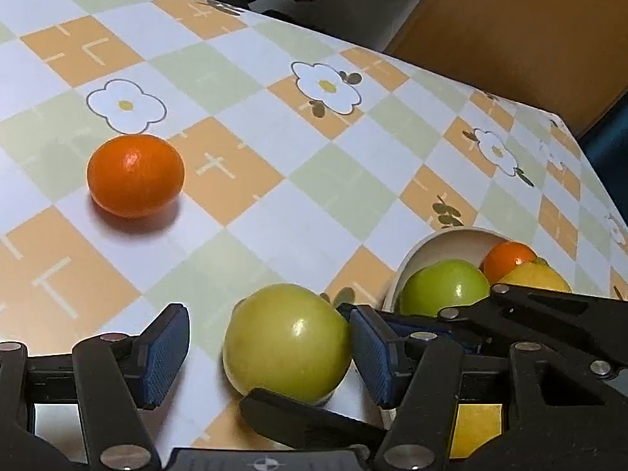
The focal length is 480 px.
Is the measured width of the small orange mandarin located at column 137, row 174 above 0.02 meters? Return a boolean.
True
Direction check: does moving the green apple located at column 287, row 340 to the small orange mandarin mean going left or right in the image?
left
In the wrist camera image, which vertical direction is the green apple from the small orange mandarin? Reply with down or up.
down
